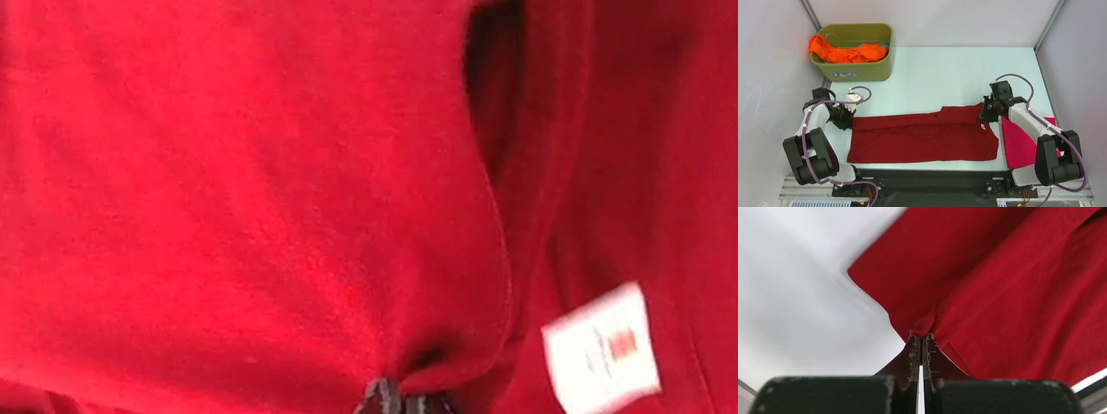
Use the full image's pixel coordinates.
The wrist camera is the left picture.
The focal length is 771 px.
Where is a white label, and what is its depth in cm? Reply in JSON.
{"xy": [603, 351], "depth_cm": 19.3}
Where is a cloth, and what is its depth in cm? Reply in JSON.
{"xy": [224, 178], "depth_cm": 19.0}
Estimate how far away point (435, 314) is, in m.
0.163
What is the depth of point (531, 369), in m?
0.198
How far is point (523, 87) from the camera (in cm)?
16.3
